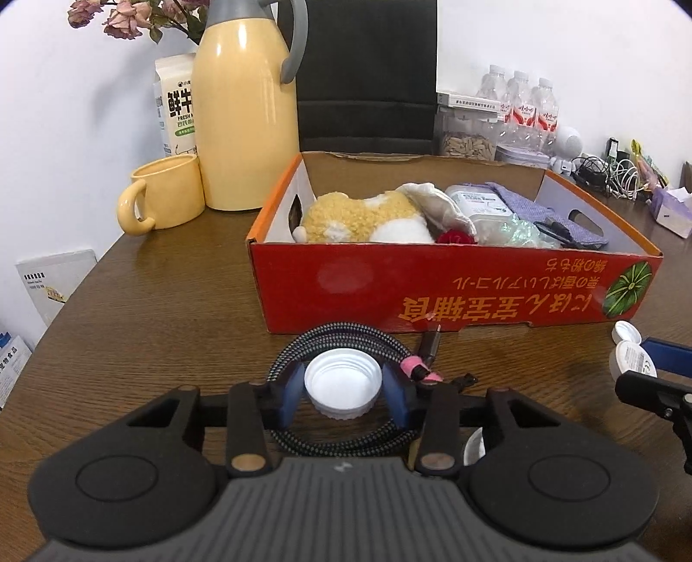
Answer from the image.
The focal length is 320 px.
Give me the difference in range between the point at (x=278, y=161) and the point at (x=305, y=490), the first being farther.

32.2 cm.

i need the depth for the point at (x=289, y=449)

13.9 cm.

What is the depth value of the point at (x=399, y=26)?

37.4 cm.

is the point at (x=289, y=65) more distant from the lens than the point at (x=570, y=224)

Yes.

